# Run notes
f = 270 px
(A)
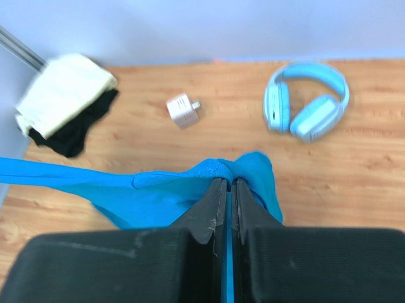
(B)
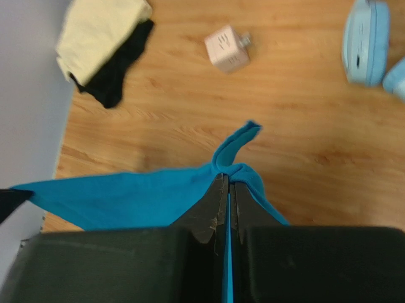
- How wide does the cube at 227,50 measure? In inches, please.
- Roughly 3.3 inches
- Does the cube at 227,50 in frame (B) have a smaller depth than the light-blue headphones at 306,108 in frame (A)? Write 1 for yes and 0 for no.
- 1
